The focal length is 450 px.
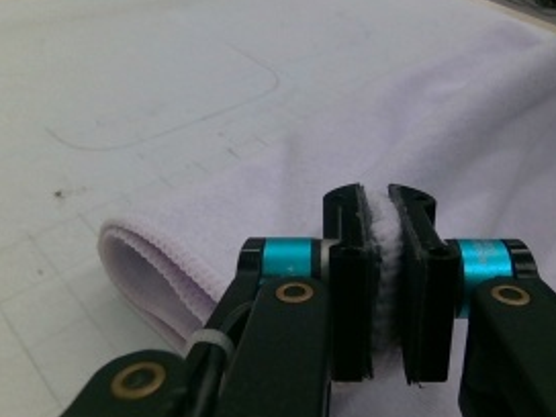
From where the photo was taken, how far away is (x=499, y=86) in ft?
0.67

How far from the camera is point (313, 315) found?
0.212ft

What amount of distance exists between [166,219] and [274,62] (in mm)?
204

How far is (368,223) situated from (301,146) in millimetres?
141

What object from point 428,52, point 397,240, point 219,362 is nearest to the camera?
point 219,362

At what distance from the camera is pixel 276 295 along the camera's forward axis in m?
0.07

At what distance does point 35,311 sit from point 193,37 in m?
0.24

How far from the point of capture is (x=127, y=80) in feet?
0.94

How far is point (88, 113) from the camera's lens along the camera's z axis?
25.7 centimetres

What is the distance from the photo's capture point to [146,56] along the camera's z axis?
0.31 m

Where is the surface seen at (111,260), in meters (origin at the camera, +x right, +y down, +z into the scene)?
(-0.057, 0.018, 0.162)

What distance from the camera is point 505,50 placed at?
0.38 metres

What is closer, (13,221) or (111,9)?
(13,221)

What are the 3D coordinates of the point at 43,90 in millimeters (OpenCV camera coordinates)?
(-133, -68, 270)

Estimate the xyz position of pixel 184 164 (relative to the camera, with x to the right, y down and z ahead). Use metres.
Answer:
(-0.046, -0.022, 0.230)

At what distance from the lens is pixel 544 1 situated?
9.477 feet

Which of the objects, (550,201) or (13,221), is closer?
(13,221)

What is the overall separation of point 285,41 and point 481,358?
32.8 cm

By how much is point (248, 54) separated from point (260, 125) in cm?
9.6

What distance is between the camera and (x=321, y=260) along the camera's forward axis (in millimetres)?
83

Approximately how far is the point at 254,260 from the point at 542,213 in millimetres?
196

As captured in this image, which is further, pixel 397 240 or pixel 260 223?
pixel 260 223

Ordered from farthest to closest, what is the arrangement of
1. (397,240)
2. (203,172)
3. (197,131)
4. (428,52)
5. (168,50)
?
1. (428,52)
2. (168,50)
3. (197,131)
4. (203,172)
5. (397,240)
